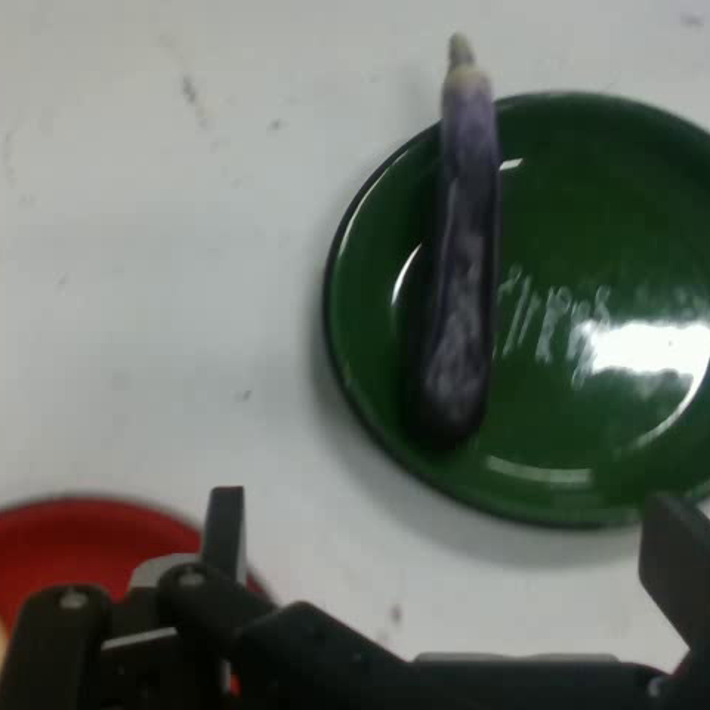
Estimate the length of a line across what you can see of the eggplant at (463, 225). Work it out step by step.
True span ≈ 18.6 cm
Edge pixels: (442, 446), (478, 69)
Span in pixels = sqrt((478 - 442)^2 + (446 - 69)^2) = 379 px
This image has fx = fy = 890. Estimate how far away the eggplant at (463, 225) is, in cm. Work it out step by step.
Depth = focal length * true span / span in pixels = 890 * 18.6 / 379 = 43.7 cm
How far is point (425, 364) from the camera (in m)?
0.408
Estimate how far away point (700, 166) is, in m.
0.452
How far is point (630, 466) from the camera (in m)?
0.411
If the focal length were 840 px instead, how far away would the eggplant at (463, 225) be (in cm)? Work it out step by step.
Depth = focal length * true span / span in pixels = 840 * 18.6 / 379 = 41.2 cm
